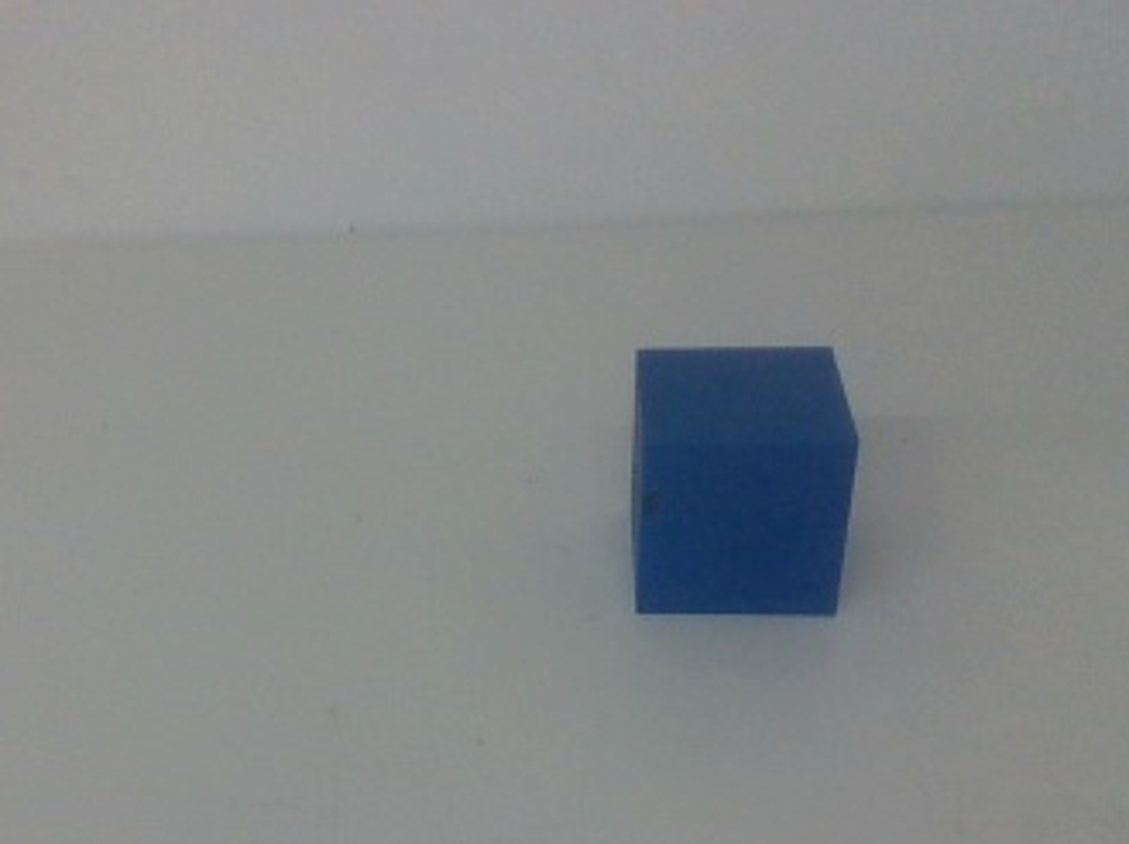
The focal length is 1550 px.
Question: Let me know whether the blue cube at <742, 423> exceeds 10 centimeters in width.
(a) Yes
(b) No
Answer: (b) No

